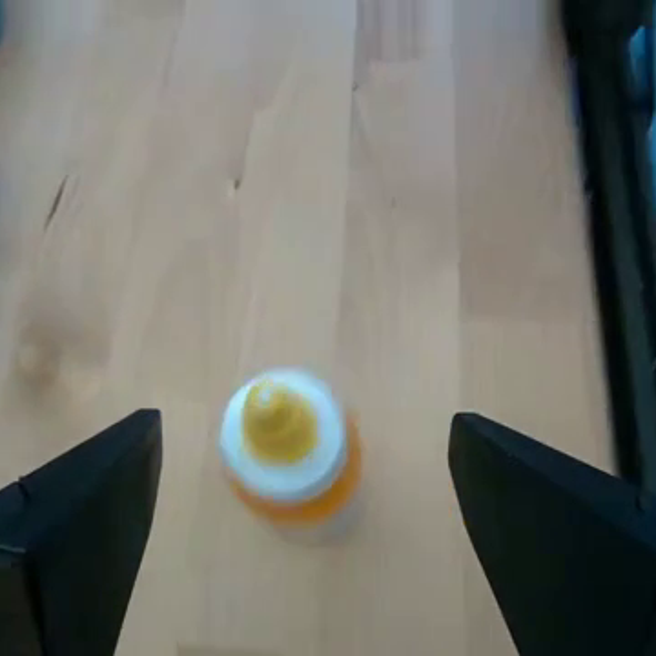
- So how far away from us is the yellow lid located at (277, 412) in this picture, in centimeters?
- 12.1 cm
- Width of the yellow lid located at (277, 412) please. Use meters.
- 0.015 m
